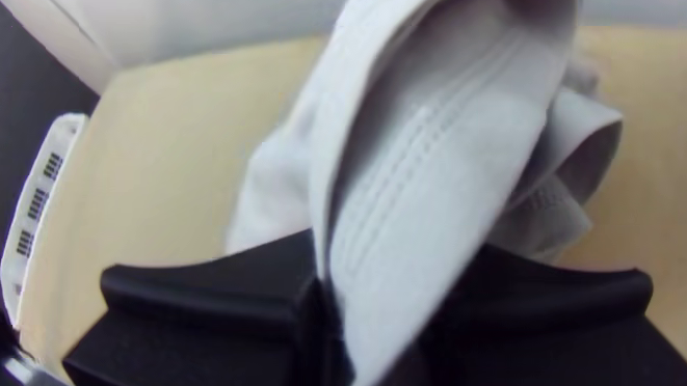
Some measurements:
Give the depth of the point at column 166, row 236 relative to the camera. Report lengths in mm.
Around 369 mm.
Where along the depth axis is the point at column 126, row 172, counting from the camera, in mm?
It's roughly 467 mm from the lens.
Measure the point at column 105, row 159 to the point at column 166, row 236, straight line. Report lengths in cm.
roughly 28.2 cm
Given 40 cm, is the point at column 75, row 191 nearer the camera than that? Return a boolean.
false
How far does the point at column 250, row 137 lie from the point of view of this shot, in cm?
Estimated at 37.1 cm.
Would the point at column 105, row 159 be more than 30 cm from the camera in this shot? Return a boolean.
true
